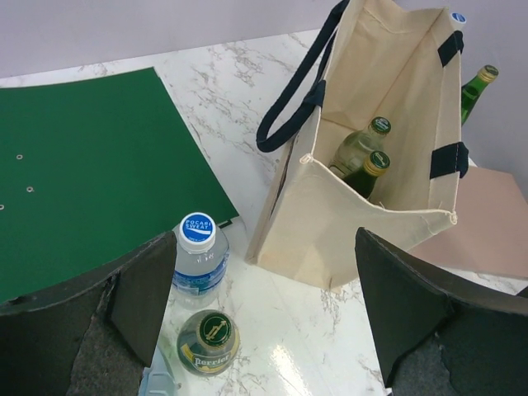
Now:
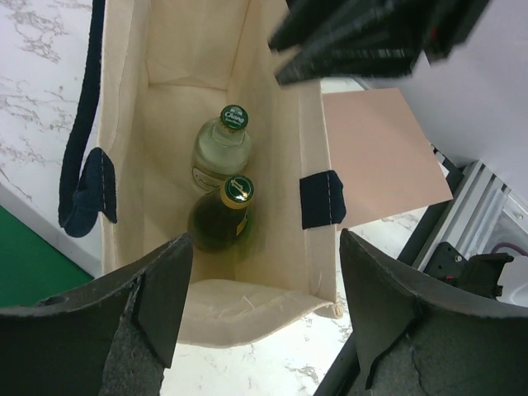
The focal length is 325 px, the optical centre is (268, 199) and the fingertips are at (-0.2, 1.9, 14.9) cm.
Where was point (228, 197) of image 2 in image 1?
[371, 163]
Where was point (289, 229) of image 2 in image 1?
[414, 187]
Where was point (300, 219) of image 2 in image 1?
[428, 174]
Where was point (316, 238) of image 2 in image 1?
[440, 182]
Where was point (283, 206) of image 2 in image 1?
[410, 177]
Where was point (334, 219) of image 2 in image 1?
[458, 168]
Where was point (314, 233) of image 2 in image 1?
[440, 180]
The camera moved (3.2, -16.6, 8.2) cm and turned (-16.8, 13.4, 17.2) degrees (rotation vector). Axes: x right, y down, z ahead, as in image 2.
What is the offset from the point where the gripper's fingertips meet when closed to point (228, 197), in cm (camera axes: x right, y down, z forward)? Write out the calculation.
Same point in image 1: (371, 163)
Lens distortion: small
With the camera's turn undone = (371, 163) rotated by (16.8, -13.4, -17.2) degrees = (267, 45)
Shift in y = 45 − 197 = -152 px
Pixels from centre = 45 − 199 = -154 px
Depth = (focal length × move down − pixels from centre × move ahead) / shift = (325 × (-16.6) − (-154) × 8.2) / (-152) = (-5395 − (-1262.8)) / (-152) = -4132.2 / (-152) = 27.2 cm
Right of the camera = (x − centre x) × depth / focal length = (228 − 268) × 27.2 / 325 = -3.3 cm
Down from the camera = (y − centre y) × depth / focal length = (197 − 199) × 27.2 / 325 = -0.2 cm
From the fingertips = (right, down, depth) − fingertips = (-3.3, -0.2, 27.2) − (-0.2, 1.9, 14.9) = (-3.1, -2.1, 12.3) cm
If I closed now, would that point be between the fingertips? no
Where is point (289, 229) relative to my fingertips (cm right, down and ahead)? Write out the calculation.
Same point in image 1: (414, 187)
Lens distortion: small
With the camera's turn undone = (414, 187) rotated by (16.8, -13.4, -17.2) degrees = (313, 61)
Shift in y = 61 − 229 = -168 px
Pixels from centre = 61 − 199 = -138 px
Depth = (focal length × move down − pixels from centre × move ahead) / shift = (325 × (-16.6) − (-138) × 8.2) / (-168) = (-5395 − (-1131.6)) / (-168) = -4263.4 / (-168) = 25.4 cm
Right of the camera = (x − centre x) × depth / focal length = (289 − 268) × 25.4 / 325 = 1.6 cm
Down from the camera = (y − centre y) × depth / focal length = (229 − 199) × 25.4 / 325 = 2.3 cm
From the fingertips = (right, down, depth) − fingertips = (1.6, 2.3, 25.4) − (-0.2, 1.9, 14.9) = (1.8, 0.4, 10.5) cm
If I closed now, would that point be between the fingertips? no
